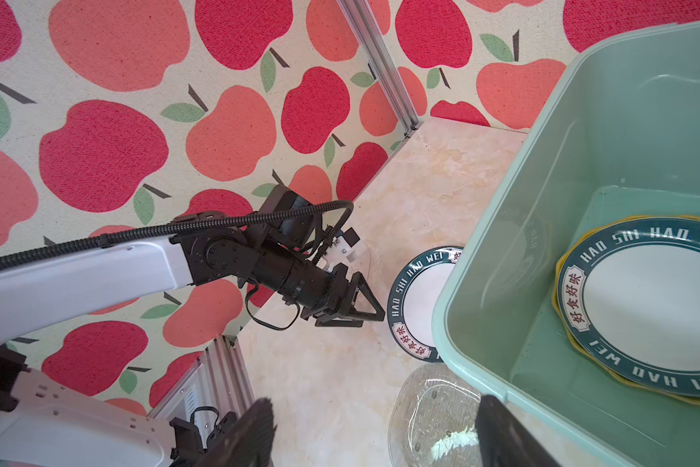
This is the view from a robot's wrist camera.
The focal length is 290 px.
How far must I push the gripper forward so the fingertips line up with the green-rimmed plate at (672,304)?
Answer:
Measured along the approach axis, the fingertips are short of the green-rimmed plate at (672,304) by 0.180 meters.
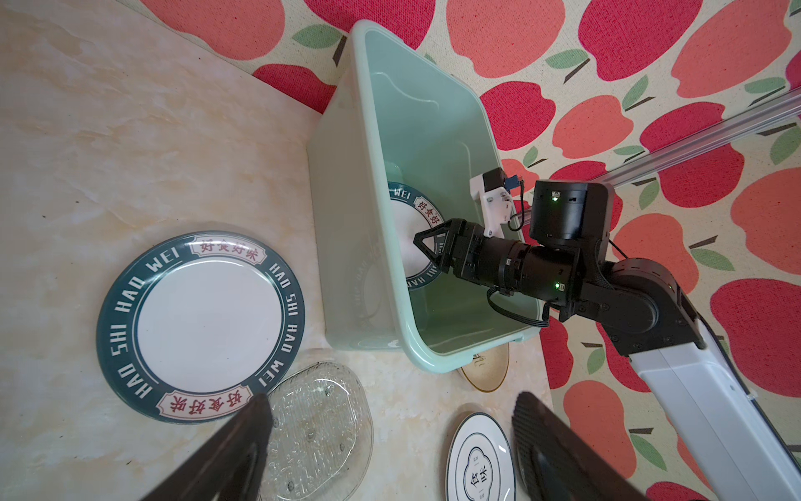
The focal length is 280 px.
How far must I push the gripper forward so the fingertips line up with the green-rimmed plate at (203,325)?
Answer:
Measured along the approach axis, the fingertips are short of the green-rimmed plate at (203,325) by 0.171 meters.
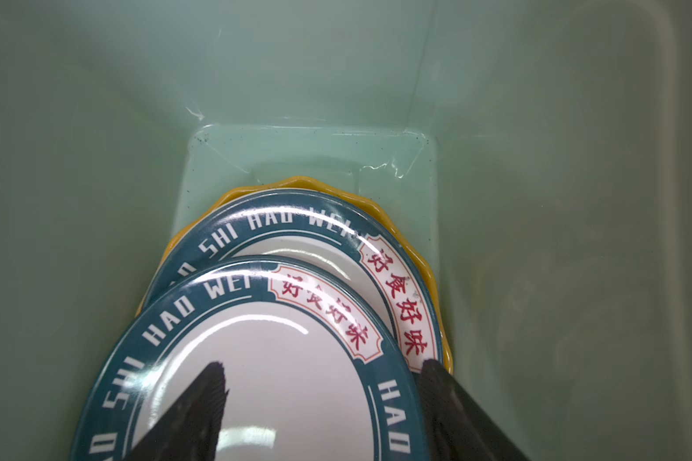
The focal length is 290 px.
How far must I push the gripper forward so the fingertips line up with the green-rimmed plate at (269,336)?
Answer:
Measured along the approach axis, the fingertips are short of the green-rimmed plate at (269,336) by 0.063 meters.
